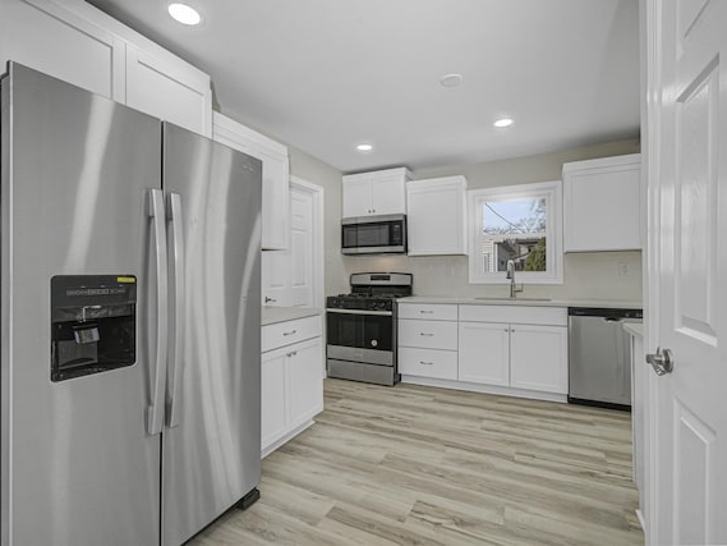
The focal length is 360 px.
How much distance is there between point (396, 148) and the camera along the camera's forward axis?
3.75m

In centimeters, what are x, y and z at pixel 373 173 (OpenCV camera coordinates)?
(13, -117, 428)

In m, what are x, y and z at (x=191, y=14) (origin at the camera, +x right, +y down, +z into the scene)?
(-0.84, -1.26, 1.81)

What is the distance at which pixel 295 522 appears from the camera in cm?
171

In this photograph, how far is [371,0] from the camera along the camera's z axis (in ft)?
5.62

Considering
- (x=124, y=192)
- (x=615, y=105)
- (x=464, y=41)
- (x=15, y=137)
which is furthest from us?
(x=615, y=105)

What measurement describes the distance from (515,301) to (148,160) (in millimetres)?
3090

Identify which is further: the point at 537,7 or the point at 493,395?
the point at 493,395

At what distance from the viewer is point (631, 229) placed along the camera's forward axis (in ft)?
10.4

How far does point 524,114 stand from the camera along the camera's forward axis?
2912 mm

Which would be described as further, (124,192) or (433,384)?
(433,384)

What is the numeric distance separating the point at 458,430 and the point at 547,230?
235 centimetres

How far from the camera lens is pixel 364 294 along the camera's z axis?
4.47 m

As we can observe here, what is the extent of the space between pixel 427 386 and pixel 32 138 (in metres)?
3.51

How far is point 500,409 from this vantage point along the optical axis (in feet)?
10.1

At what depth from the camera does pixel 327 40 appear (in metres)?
2.01

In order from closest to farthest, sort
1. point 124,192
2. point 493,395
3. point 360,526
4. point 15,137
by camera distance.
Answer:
point 15,137 → point 124,192 → point 360,526 → point 493,395

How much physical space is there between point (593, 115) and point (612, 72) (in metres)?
0.71

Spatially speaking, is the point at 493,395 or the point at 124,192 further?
the point at 493,395

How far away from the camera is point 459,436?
101 inches

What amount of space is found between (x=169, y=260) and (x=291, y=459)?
153 cm

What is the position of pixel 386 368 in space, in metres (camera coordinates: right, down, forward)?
(0.24, 0.99, 3.77)

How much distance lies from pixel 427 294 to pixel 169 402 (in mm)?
3347
